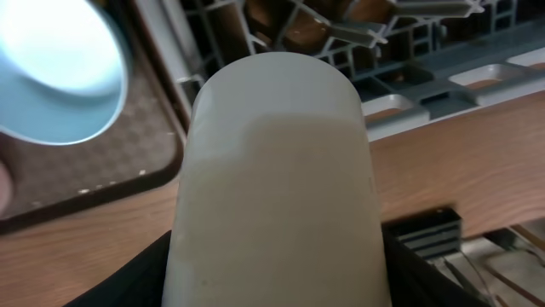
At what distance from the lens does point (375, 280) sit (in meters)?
0.069

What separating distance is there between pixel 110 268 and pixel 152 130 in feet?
0.659

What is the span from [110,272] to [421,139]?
15.64 inches

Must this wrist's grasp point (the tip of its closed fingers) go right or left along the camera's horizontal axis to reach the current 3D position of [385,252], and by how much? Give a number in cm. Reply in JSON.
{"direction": "right", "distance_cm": 3.3}

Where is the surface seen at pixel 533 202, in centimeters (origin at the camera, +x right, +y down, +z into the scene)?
(33.1, 6.3, 34.4)

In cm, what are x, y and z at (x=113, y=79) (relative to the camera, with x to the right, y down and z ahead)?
(-13.2, -6.2, 23.3)

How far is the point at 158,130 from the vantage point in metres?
0.260

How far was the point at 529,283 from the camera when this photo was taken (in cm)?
184.1

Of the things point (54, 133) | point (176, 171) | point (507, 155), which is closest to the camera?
point (54, 133)

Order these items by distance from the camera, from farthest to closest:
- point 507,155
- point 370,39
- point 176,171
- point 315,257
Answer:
point 507,155, point 176,171, point 370,39, point 315,257

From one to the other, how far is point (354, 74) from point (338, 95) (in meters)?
0.167

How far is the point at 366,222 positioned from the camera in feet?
0.243

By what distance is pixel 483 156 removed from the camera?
30.7 centimetres

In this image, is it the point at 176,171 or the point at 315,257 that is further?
the point at 176,171

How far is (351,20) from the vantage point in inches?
8.69

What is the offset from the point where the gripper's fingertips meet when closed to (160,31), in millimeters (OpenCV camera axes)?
(-54, -94, 40)

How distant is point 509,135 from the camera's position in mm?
297

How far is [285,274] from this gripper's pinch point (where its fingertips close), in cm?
3.4

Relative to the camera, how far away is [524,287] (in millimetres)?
1845

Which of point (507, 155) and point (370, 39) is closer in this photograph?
point (370, 39)

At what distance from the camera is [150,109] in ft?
0.822

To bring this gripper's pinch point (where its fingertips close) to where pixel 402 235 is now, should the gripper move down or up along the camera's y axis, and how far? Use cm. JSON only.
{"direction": "down", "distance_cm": 6.4}

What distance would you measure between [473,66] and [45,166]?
0.381 m

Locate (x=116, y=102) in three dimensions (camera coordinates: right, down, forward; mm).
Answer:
(-123, -40, 220)

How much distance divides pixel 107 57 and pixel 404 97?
232 millimetres

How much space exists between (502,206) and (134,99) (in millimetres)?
440
